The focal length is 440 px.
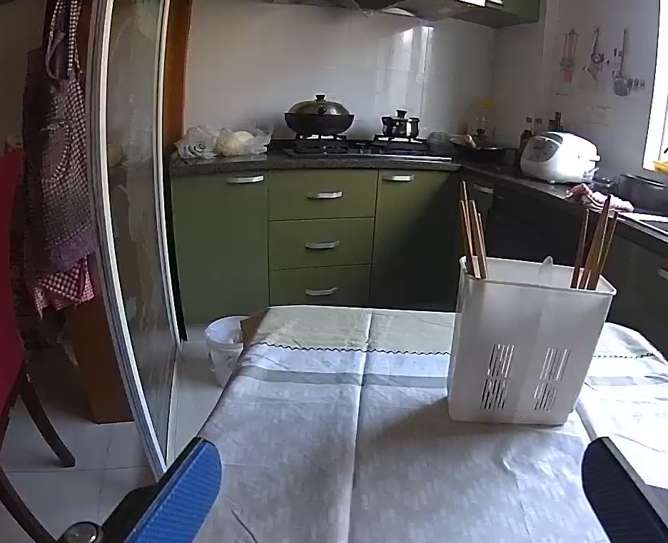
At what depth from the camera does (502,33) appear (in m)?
2.206

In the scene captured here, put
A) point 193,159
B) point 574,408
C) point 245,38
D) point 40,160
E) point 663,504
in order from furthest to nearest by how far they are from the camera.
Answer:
point 245,38, point 193,159, point 40,160, point 574,408, point 663,504

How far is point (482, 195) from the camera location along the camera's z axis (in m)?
1.766

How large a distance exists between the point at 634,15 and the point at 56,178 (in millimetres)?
2227

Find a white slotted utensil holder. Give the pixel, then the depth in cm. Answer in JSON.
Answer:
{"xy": [529, 342], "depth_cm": 36.7}

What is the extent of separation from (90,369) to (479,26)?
2.611 metres

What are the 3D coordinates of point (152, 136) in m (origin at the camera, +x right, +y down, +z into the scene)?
(-0.665, -0.495, 1.448)

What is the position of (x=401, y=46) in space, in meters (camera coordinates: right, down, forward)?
(0.328, -1.265, 2.202)

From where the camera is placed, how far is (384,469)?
0.357 m

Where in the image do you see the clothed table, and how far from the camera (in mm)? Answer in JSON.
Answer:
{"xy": [405, 496], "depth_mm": 324}

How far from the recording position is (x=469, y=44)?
89.37 inches

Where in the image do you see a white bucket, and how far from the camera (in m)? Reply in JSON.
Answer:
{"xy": [224, 346], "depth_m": 1.569}

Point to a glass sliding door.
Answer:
(133, 196)

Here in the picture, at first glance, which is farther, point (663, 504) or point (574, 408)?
point (574, 408)

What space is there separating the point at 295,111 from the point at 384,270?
847 millimetres

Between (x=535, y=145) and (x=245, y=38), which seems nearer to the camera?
(x=535, y=145)

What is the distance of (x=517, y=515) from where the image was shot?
0.295m

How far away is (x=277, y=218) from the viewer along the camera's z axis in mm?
1843

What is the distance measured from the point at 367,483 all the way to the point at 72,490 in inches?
48.93

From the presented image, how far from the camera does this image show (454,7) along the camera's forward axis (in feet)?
6.052

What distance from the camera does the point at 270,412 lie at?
43.2 cm
